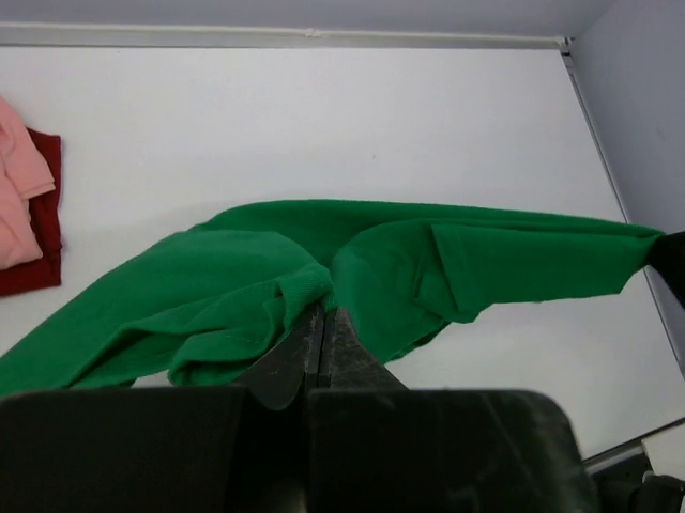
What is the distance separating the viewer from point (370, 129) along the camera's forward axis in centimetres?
63.7

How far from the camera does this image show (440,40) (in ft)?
2.382

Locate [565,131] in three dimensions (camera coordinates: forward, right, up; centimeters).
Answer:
(75.5, 40.1, 23.8)

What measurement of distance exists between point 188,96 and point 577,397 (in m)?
0.707

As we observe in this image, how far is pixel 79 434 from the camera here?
0.105ft

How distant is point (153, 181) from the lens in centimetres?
52.5

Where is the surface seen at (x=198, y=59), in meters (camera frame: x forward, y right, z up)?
(0.586, -0.207, 0.287)

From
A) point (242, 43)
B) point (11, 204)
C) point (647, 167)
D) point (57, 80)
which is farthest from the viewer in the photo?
point (647, 167)

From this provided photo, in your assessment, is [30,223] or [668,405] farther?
[668,405]

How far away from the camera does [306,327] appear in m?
0.115

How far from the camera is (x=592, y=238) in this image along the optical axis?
315 millimetres

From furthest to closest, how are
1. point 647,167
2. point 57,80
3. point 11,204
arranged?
point 647,167 > point 57,80 > point 11,204

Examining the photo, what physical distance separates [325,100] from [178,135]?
0.220 meters

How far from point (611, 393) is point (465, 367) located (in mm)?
259

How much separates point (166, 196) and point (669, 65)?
824 millimetres

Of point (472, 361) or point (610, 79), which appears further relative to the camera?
point (610, 79)

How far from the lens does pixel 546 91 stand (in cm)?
76.8

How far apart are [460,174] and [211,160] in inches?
14.82

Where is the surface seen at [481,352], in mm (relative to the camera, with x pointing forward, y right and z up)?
(593, 193, -127)

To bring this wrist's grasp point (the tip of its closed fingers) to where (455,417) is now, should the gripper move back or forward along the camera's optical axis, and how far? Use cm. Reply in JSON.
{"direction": "back", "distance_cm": 11.7}

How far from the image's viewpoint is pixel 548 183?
0.712 m

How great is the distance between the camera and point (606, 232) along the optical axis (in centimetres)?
32.1

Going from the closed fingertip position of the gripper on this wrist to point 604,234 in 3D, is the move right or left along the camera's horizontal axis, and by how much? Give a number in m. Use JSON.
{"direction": "right", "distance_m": 0.205}

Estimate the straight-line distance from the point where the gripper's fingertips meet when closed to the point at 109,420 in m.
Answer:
0.118

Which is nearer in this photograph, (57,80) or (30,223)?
(30,223)

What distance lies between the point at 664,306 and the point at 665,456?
25.2 cm

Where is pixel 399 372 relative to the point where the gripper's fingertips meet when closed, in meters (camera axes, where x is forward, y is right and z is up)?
(0.402, 0.077, -0.129)
